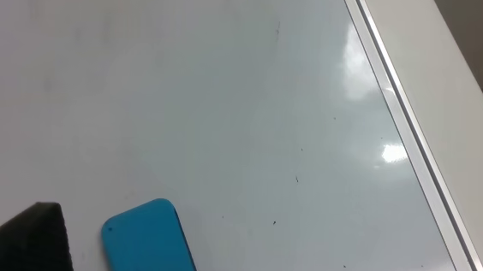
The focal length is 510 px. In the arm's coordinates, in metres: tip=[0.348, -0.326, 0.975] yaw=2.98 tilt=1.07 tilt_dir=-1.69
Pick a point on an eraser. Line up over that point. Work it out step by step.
Eraser: pixel (155, 262)
Where the gripper would land: below the picture
Error right in the picture ≈ -0.097 m
Error up in the picture ≈ 0.091 m
Picture right, in the arm's axes = (cos(yaw), sin(yaw)) = (cos(2.98), sin(2.98)) = (-0.987, 0.161)
Picture up, in the arm's axes = (-sin(yaw), cos(yaw)) = (-0.161, -0.987)
Move = error right × picture right + error up × picture up = -0.097 × (-0.987, 0.161) + 0.091 × (-0.161, -0.987) = (0.081, -0.105) m
Target = tip + move = (0.348, -0.326) + (0.081, -0.105) = (0.429, -0.431) m
Distance to move = √(0.081² + (-0.105)²) = 0.133 m
Lined up before moving (within 0.02 m)? 0.133 ≥ 0.02, so no
